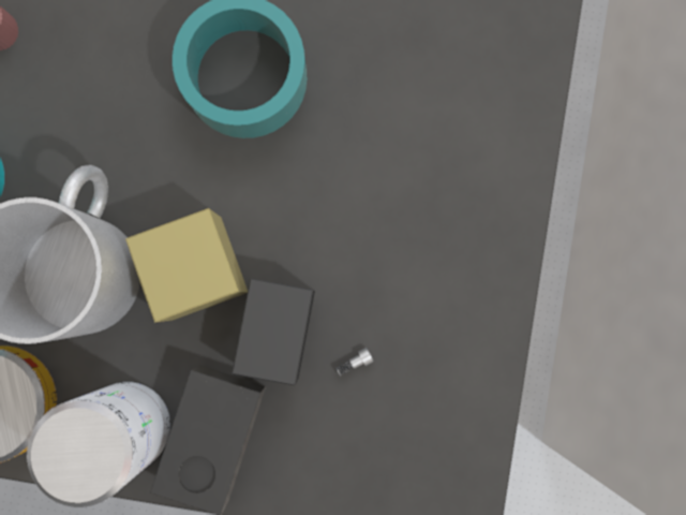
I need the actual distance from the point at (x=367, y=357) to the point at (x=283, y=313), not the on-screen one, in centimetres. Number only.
8.2
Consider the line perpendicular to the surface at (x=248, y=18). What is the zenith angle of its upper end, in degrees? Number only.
90
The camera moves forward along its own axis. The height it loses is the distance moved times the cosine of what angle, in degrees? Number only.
3
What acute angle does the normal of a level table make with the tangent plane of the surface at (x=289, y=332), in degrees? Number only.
90
